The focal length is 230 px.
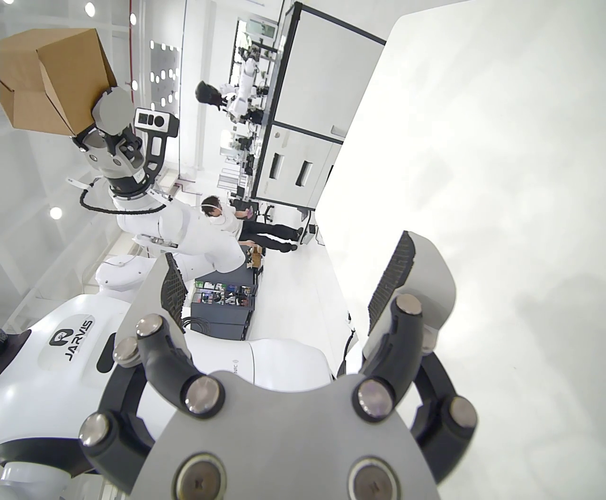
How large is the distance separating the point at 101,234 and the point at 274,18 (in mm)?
6473

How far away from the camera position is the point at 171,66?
544.3 cm

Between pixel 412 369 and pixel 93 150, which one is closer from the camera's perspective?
pixel 412 369

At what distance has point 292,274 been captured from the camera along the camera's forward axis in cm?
344.1

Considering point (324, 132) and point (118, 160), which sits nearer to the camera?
point (118, 160)

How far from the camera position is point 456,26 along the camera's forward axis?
0.338m

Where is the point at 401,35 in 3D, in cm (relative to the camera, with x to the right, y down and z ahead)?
(27.0, -48.8, 48.1)

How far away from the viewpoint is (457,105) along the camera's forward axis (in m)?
0.326

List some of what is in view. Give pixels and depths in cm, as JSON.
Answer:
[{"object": "carton", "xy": [45, 80], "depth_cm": 18.4}]

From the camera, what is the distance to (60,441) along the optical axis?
285 millimetres

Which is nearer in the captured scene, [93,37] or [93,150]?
[93,37]

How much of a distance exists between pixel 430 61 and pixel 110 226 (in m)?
6.734

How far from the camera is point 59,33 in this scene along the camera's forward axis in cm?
19.2

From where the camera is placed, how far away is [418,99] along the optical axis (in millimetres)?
410

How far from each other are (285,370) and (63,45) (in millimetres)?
582

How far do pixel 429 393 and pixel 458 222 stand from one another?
308 mm

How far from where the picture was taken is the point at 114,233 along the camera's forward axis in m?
5.573

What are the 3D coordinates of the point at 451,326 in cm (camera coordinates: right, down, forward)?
(22.1, 11.0, 28.7)
